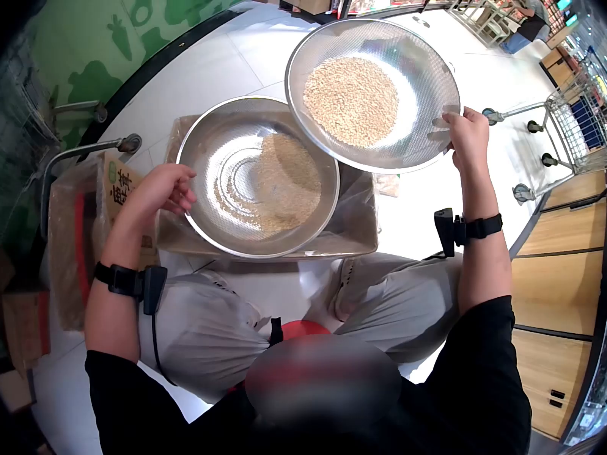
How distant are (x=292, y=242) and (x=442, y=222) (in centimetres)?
32.0

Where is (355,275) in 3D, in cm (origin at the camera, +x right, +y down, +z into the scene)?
(16.0, 14.6, 69.2)

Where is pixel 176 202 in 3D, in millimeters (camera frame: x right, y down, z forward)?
(-222, -44, 361)

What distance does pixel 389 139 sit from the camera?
1.193 feet

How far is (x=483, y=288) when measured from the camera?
0.244m

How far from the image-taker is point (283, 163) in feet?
1.925

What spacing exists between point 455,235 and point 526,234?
1.131m

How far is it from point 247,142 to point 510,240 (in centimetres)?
132.3

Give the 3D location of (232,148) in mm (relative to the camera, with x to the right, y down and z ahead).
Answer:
(-176, -194, 533)

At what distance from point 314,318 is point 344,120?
651mm

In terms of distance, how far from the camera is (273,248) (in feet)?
1.680

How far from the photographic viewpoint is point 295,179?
0.594 m

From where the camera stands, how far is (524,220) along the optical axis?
92.5cm

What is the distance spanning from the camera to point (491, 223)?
235 mm

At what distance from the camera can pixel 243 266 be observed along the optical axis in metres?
0.783

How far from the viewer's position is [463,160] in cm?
25.4
